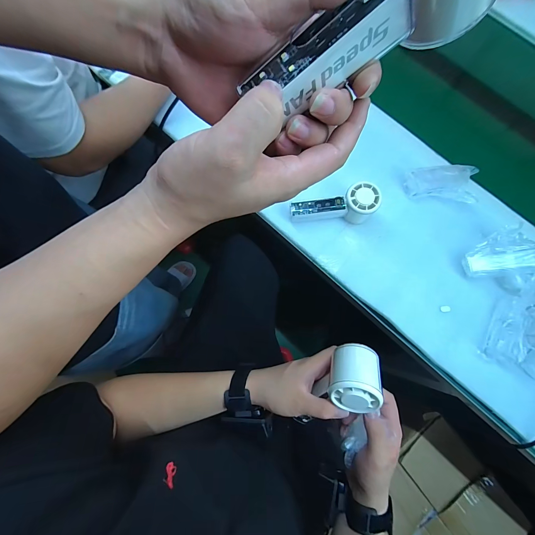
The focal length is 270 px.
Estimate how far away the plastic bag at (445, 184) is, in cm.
50.4
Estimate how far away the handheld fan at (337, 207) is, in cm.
48.0
